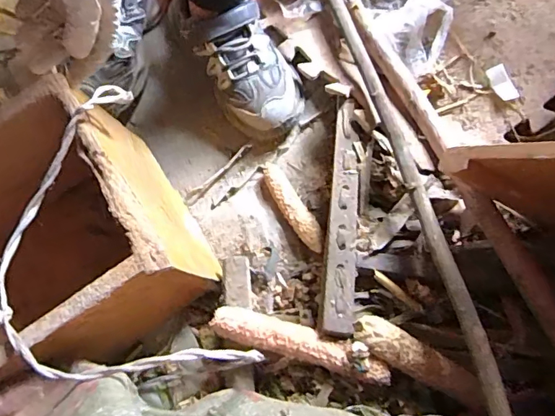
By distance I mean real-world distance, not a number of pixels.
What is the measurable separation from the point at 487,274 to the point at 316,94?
315mm

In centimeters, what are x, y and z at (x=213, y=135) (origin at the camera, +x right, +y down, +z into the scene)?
(-8.8, -10.0, 65.7)

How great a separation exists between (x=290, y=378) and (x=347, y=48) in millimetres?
411

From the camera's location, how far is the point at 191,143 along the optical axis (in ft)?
2.16

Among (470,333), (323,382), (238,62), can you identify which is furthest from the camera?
(238,62)

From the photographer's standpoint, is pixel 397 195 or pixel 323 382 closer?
pixel 323 382

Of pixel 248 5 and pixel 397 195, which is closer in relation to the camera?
pixel 397 195

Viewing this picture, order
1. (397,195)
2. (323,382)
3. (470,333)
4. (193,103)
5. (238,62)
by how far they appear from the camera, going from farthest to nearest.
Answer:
(193,103) → (238,62) → (397,195) → (323,382) → (470,333)

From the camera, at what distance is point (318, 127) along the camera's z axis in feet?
2.06

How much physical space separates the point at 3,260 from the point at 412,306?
38.4 cm

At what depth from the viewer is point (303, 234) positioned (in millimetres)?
558

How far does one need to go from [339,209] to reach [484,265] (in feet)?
0.54

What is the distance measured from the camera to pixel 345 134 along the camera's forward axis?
0.56m

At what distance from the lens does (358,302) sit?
1.593ft

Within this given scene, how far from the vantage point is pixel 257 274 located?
0.54m

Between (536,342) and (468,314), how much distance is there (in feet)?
0.36

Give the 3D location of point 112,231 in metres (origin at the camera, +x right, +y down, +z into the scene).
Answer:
(-0.205, 0.029, 0.596)

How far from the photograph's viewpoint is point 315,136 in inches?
24.78

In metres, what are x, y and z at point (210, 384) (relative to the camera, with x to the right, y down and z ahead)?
(-0.072, 0.191, 0.514)

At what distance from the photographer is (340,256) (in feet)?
1.60

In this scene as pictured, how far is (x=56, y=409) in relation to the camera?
0.35m

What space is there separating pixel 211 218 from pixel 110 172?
0.631 feet

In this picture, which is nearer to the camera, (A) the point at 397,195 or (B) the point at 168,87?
(A) the point at 397,195
